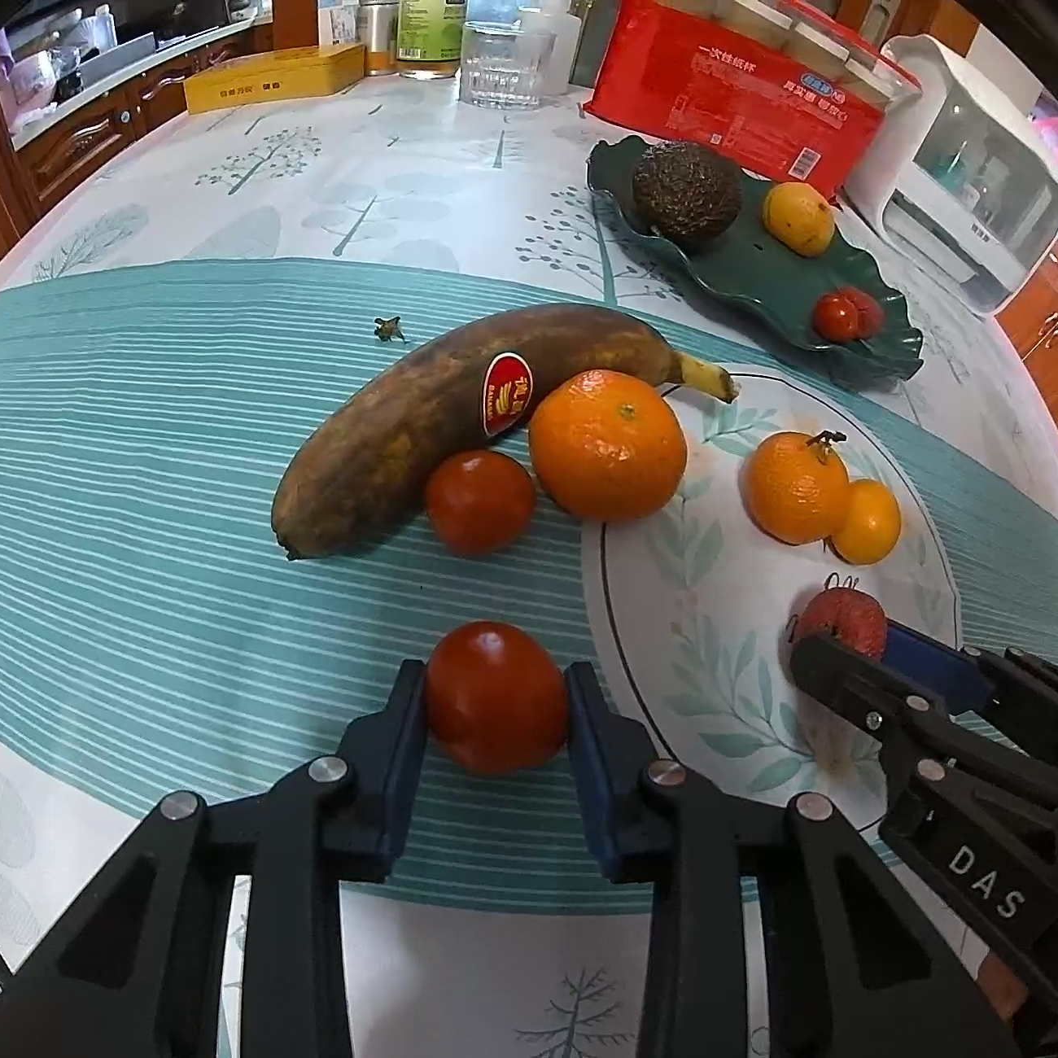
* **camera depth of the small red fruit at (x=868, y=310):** 0.201m
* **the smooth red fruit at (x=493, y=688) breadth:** 0.031m
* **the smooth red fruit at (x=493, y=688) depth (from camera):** 0.101m
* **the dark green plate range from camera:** 0.226m
